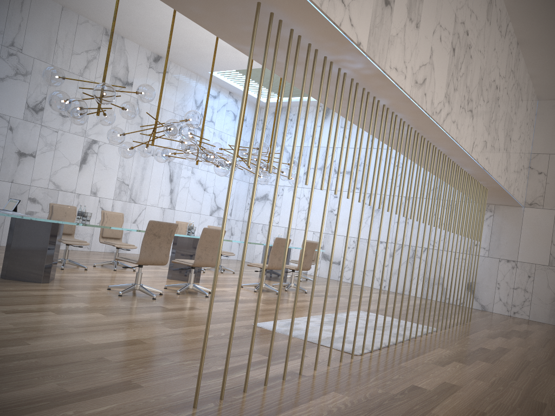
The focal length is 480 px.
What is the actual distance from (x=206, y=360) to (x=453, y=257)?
928 cm

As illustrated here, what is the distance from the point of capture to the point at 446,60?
5.19 metres

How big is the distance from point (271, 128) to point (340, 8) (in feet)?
39.9

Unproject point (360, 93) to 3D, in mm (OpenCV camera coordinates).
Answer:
(785, -1083, 4562)

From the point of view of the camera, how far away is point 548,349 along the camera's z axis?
6.94 meters

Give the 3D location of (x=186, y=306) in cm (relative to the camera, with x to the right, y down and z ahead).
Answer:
(-114, 122, 598)

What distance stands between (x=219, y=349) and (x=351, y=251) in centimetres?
939

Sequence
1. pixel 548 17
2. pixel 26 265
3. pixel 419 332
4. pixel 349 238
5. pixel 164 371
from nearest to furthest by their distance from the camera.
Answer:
pixel 164 371, pixel 26 265, pixel 419 332, pixel 548 17, pixel 349 238

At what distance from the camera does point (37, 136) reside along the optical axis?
970 cm

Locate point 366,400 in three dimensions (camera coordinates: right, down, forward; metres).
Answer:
(0.63, 1.37, 3.41)

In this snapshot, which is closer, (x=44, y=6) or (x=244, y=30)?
(x=244, y=30)

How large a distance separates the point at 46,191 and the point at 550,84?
10754 mm

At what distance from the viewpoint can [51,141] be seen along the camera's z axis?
392 inches

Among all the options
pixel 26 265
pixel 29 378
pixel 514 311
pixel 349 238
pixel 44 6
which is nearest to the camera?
pixel 29 378

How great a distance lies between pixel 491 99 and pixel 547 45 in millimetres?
2292

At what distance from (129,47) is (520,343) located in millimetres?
10030

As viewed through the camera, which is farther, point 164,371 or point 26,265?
point 26,265

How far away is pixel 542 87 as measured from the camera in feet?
33.8

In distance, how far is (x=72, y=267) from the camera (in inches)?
309

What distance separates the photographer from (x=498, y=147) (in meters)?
7.95

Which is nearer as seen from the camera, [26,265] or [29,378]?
[29,378]

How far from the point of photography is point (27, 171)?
31.5ft

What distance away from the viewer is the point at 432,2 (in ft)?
15.2
